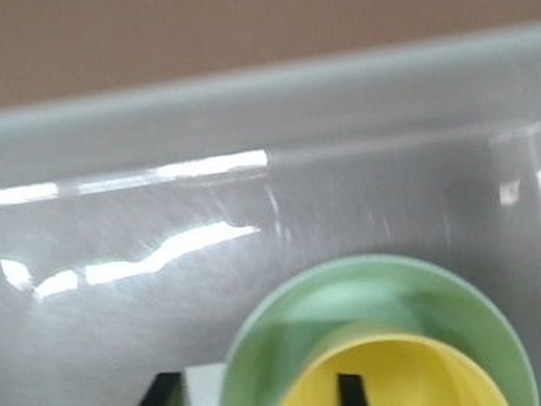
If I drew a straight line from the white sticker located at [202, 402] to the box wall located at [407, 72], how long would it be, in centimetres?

17.7 centimetres

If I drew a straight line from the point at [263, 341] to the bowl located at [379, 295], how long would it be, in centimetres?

5.1 centimetres

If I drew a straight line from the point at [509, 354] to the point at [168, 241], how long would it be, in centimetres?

15.2 centimetres

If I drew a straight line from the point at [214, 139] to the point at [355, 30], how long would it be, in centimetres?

8.7 centimetres

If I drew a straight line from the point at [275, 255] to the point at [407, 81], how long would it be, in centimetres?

11.2 centimetres

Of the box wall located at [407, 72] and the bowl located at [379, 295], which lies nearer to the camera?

the box wall

